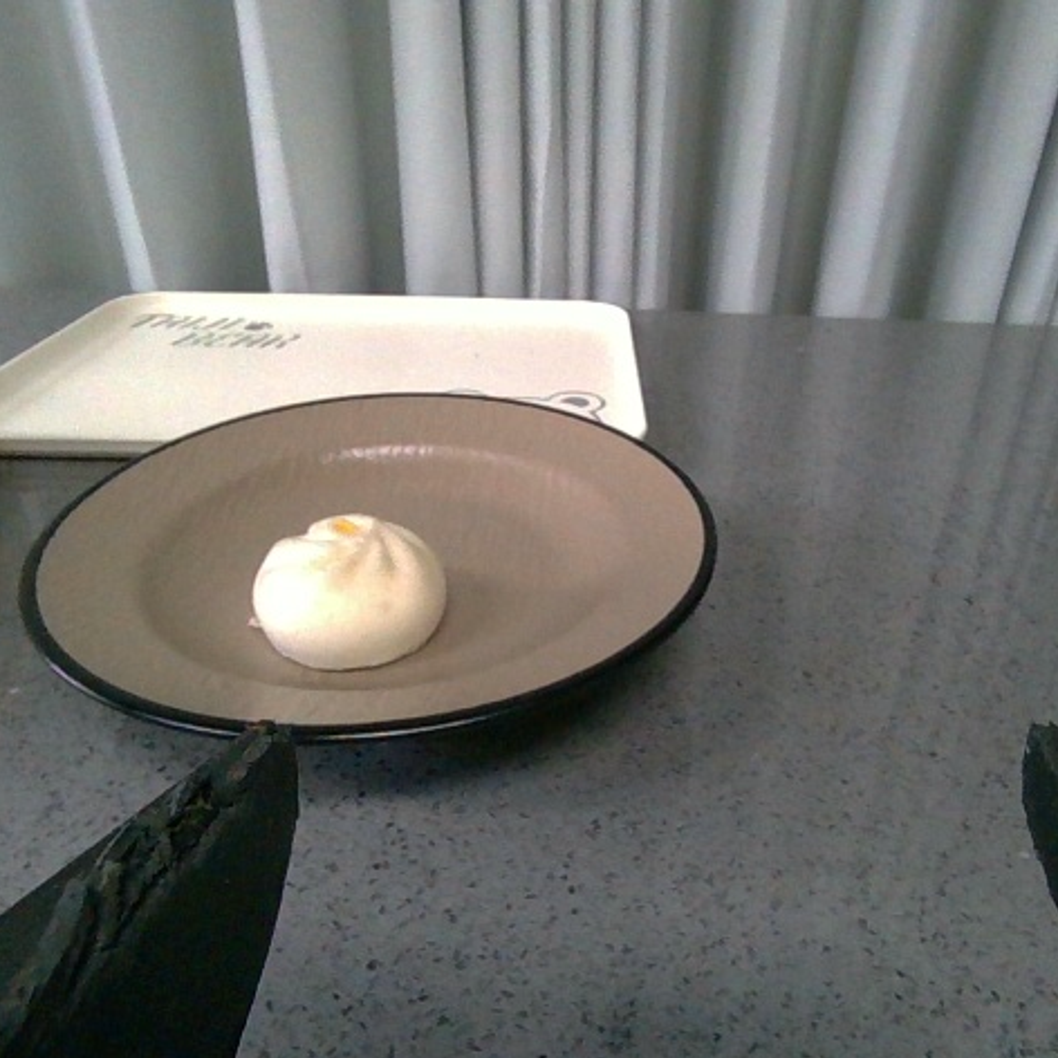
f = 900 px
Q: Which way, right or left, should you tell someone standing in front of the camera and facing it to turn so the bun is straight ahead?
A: right
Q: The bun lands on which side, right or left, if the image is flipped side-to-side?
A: right
